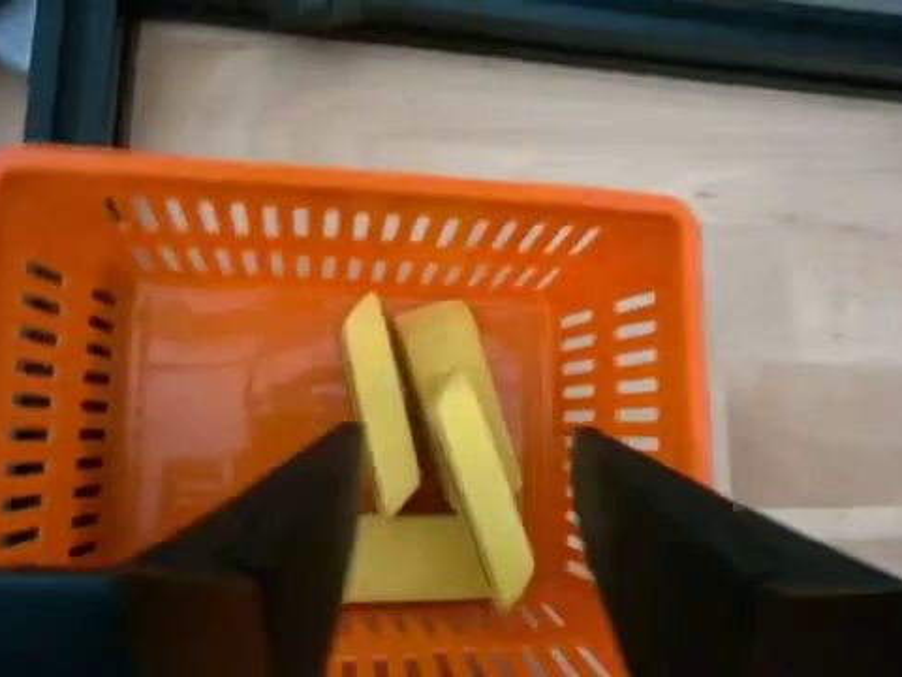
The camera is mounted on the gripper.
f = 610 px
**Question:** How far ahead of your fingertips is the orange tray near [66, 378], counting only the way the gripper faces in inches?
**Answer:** 1.3 in

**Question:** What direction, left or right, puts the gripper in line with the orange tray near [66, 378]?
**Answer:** Left

